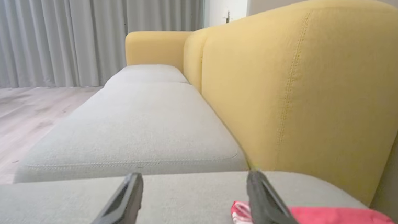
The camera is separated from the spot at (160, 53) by 2782 millimeters.
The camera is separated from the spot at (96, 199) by 342 millimeters.
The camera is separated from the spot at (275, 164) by 589 millimeters.
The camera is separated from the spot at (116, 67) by 3577 millimeters.
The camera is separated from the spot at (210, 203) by 345 millimeters.
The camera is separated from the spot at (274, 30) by 619 millimeters.
